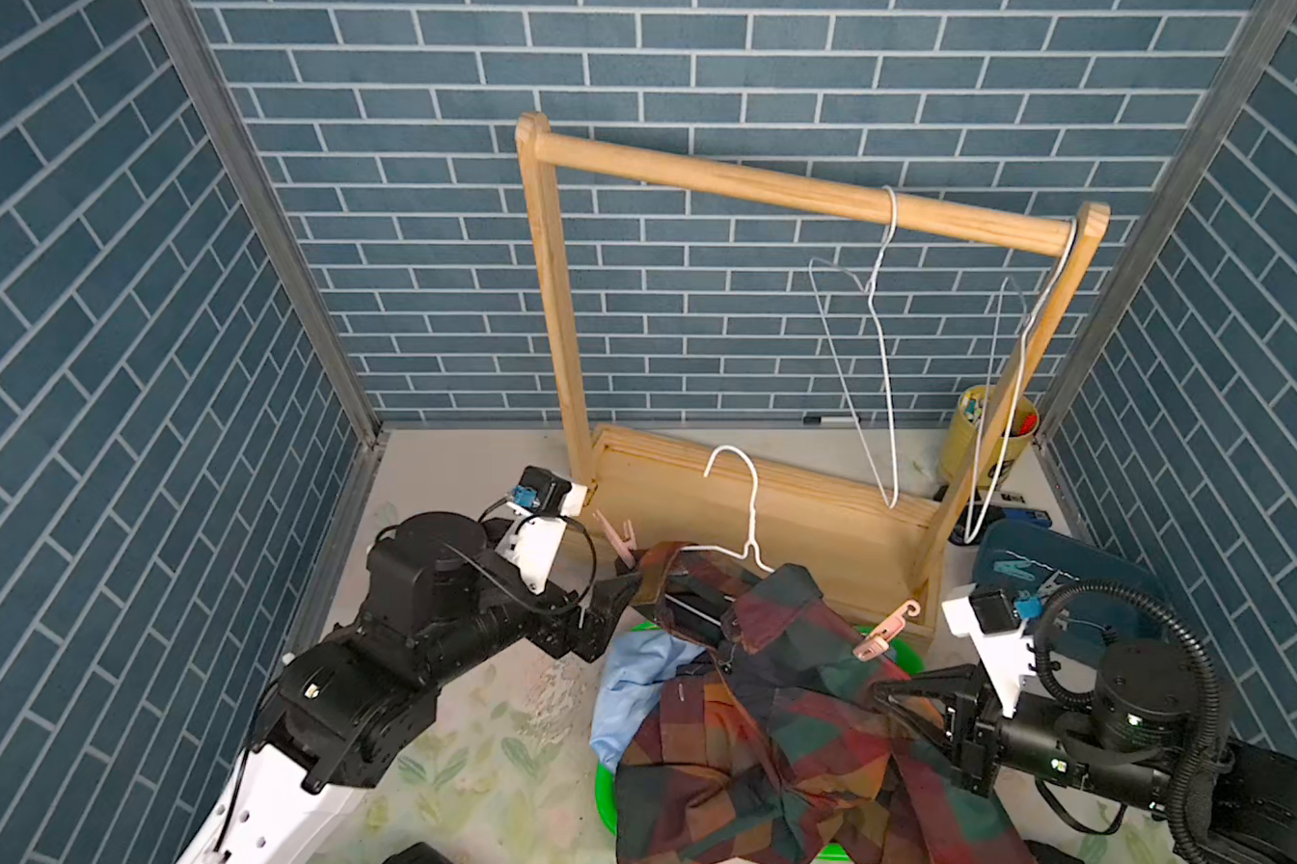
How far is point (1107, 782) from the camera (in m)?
0.475
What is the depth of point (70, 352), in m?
0.653
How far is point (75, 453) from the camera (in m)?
0.659
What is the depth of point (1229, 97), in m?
0.837
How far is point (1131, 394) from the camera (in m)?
1.051
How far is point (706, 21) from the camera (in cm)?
79.1
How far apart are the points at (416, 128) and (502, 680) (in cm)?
71.0
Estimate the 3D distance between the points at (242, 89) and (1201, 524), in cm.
130.0
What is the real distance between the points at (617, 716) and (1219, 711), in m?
0.546
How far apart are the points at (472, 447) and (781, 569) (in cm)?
76.8
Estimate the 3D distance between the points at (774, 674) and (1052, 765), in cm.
23.1
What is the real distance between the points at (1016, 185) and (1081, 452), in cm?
47.0
